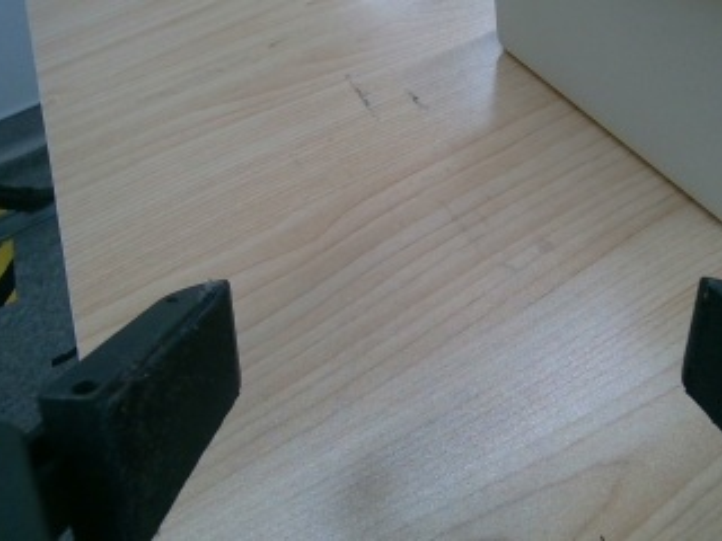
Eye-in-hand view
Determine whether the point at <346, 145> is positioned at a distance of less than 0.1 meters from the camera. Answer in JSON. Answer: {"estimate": false}
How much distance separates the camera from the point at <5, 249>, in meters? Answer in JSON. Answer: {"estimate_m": 1.145}
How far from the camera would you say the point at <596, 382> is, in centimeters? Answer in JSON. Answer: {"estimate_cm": 14.2}
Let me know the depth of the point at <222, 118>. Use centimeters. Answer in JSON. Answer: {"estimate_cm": 25.1}
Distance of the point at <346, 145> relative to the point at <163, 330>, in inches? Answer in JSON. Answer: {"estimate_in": 6.2}
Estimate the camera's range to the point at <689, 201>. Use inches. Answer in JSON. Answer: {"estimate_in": 6.6}
